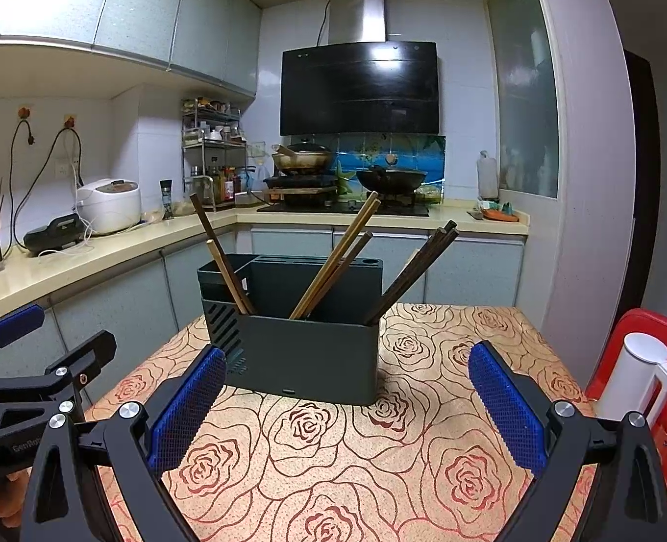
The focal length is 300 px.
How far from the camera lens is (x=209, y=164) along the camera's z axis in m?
1.422

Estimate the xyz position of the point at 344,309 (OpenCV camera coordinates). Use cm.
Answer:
(1.2, 4.4, 34.6)

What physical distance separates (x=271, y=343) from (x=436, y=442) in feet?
0.700

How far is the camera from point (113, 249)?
0.702 m

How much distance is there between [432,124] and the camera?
4.336 ft

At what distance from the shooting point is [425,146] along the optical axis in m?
1.460

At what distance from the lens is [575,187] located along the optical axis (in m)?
0.635

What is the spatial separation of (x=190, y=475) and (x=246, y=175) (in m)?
1.620

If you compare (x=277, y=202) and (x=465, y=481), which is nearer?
(x=465, y=481)

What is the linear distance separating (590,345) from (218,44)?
2107mm

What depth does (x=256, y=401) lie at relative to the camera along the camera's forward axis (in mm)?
346

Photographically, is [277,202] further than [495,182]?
Yes

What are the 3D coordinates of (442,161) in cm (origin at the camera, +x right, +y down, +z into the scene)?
(57.9, -58.1, 146.2)

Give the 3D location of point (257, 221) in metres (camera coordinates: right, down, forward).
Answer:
(-0.322, -0.207, 1.231)

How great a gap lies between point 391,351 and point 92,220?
1121 millimetres

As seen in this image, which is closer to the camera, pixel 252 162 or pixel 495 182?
pixel 495 182

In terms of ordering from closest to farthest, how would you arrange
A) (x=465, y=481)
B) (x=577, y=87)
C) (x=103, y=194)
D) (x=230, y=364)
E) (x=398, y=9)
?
(x=465, y=481) < (x=230, y=364) < (x=577, y=87) < (x=103, y=194) < (x=398, y=9)

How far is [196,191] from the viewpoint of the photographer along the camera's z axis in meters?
1.396

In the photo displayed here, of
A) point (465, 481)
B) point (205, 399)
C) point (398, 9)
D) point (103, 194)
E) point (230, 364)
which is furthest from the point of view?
point (398, 9)

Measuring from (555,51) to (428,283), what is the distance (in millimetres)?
962

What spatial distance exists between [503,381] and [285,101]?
1.703 meters

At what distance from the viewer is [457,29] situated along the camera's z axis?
1.181m

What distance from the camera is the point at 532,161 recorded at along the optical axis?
2.958 ft
